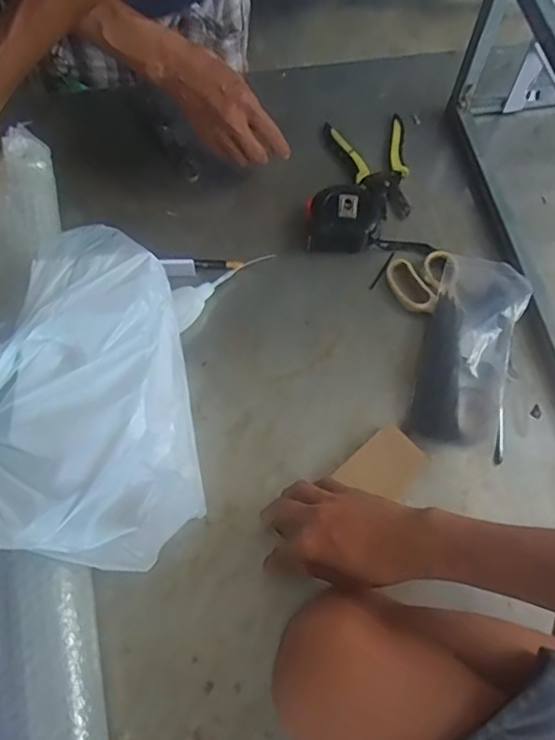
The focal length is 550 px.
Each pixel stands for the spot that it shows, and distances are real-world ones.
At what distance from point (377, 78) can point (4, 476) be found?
684 millimetres

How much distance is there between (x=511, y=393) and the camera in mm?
578

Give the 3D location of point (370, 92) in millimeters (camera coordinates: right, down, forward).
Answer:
(129, -384, 762)

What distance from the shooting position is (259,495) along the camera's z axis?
0.55m

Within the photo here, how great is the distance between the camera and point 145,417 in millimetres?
437

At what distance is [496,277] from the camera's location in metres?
0.60

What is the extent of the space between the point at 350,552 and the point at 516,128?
61.4cm

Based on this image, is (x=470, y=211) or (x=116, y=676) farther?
(x=470, y=211)

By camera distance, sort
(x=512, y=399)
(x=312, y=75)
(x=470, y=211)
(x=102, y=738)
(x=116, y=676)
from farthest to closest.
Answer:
(x=312, y=75) → (x=470, y=211) → (x=512, y=399) → (x=116, y=676) → (x=102, y=738)

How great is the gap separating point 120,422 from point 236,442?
158 millimetres

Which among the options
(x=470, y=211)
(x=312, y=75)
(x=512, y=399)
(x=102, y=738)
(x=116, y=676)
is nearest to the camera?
(x=102, y=738)

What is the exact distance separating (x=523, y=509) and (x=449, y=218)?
0.36 m

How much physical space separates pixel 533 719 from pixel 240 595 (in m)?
0.26

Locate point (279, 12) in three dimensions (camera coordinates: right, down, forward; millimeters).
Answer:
(8, -912, 1423)

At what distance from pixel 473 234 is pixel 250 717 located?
563 millimetres

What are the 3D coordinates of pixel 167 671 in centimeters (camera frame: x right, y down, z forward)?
(-9.5, 26.4, 48.5)

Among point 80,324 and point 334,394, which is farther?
point 334,394

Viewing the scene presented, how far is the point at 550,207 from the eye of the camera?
67.4 centimetres

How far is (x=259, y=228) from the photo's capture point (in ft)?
2.15

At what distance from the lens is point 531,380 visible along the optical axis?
0.58 m

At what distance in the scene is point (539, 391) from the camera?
580mm

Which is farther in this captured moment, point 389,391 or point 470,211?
point 470,211

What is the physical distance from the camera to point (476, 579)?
0.36 meters
